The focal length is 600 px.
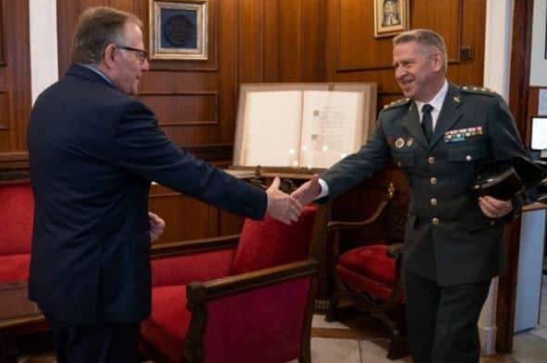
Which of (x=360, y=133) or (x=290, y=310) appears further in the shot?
(x=360, y=133)

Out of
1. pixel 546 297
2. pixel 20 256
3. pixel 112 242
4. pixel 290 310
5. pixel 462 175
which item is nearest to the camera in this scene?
pixel 112 242

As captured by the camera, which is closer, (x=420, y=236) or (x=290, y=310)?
(x=420, y=236)

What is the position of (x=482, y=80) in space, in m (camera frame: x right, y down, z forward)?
(1.09, -0.52, 3.13)

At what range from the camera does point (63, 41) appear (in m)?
3.80

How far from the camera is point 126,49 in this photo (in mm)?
1741

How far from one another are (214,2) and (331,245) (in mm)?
1908

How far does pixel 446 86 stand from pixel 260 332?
128 cm

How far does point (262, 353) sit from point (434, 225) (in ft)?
3.22

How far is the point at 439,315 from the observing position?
2168mm

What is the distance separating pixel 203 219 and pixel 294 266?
166cm

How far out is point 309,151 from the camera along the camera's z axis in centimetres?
392

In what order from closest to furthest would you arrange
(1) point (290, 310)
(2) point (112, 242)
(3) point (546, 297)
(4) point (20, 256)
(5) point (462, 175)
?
(2) point (112, 242)
(5) point (462, 175)
(1) point (290, 310)
(4) point (20, 256)
(3) point (546, 297)

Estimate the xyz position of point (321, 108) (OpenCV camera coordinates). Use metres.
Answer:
(0.31, -0.48, 3.92)

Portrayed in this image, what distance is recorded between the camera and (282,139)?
13.2 feet

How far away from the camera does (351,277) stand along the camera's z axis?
3.48 metres

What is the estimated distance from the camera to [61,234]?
1.64 m

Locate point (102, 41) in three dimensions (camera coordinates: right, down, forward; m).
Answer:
(-0.49, -0.40, 1.72)

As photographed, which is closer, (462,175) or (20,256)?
(462,175)

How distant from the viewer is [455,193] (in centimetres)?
212

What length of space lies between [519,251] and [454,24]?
1.30 meters

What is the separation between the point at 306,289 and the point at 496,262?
36.2 inches

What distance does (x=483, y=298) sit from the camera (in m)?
2.15
